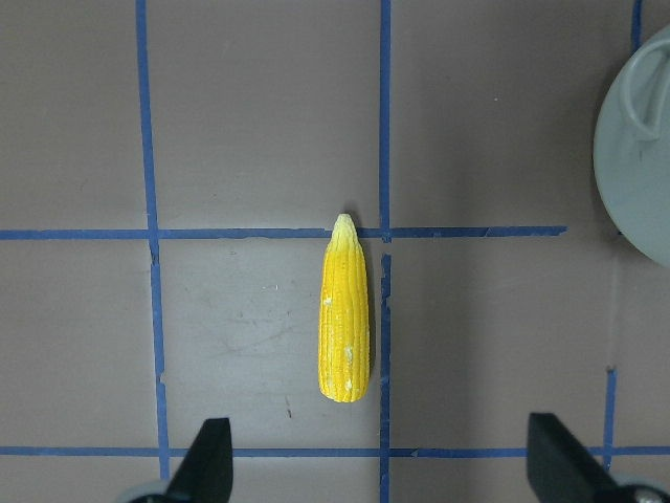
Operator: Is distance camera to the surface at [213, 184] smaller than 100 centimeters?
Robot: Yes
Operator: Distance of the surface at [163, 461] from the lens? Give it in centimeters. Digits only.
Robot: 52.6
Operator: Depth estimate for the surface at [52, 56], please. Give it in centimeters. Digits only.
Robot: 47.4
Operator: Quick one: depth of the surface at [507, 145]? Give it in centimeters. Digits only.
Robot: 48.0
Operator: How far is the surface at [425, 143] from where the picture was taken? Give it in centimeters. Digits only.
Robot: 48.1
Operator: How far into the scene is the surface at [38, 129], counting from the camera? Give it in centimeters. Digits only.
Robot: 48.3
